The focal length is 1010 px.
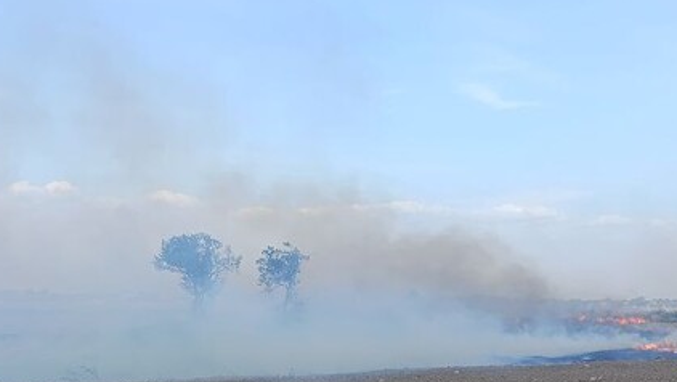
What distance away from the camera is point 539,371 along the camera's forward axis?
95.4 ft

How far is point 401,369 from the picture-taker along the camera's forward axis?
104 feet

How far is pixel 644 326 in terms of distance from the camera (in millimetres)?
56287

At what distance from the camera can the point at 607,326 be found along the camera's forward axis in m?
54.9

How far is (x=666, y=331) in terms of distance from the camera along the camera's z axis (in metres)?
53.7

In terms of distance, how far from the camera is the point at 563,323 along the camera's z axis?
55685 millimetres

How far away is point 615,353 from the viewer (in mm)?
37592

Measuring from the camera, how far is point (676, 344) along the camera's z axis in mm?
41962

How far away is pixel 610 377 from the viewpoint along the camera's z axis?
26.7 meters
